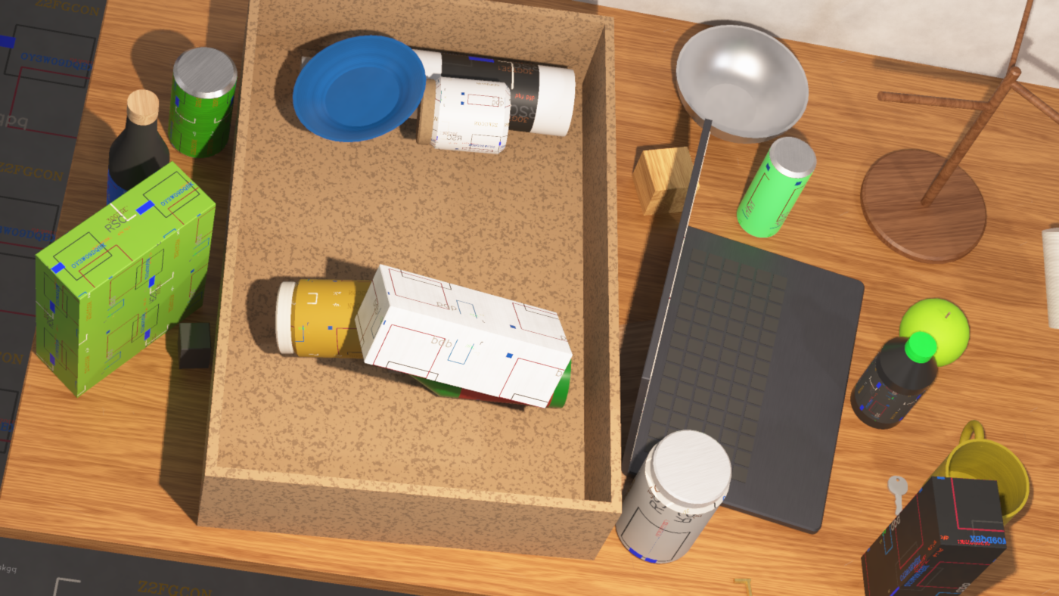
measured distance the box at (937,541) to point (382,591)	1.16 m
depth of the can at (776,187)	2.24 m
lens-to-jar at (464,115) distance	2.19 m
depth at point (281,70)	2.31 m
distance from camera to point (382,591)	2.93 m
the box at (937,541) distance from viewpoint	1.96 m
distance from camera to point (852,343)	2.27 m
